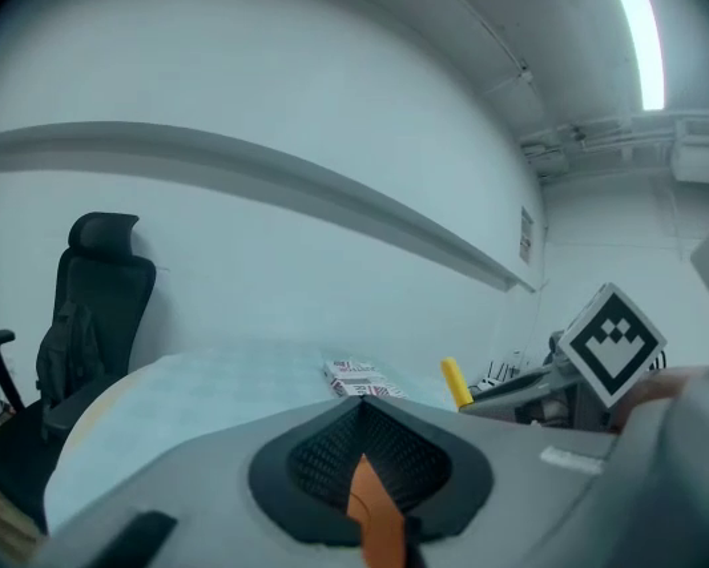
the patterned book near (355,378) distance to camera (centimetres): 55
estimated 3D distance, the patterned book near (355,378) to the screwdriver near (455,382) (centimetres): 41
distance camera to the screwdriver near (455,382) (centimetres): 20
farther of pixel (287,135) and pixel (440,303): pixel (440,303)
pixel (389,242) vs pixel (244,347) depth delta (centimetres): 42
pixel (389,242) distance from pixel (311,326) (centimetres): 60
